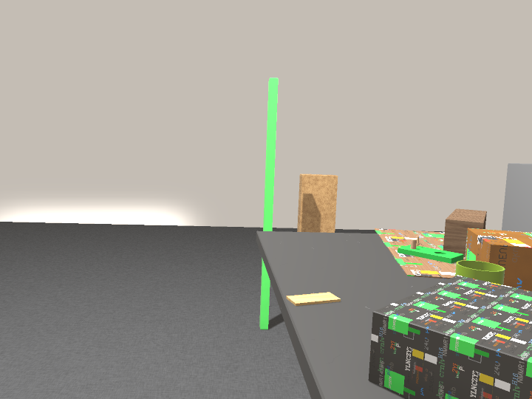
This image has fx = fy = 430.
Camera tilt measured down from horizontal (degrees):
6
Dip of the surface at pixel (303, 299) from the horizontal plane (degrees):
2
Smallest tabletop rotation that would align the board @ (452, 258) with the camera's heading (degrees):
44
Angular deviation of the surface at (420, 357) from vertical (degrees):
0
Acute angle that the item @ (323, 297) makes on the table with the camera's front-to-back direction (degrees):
69
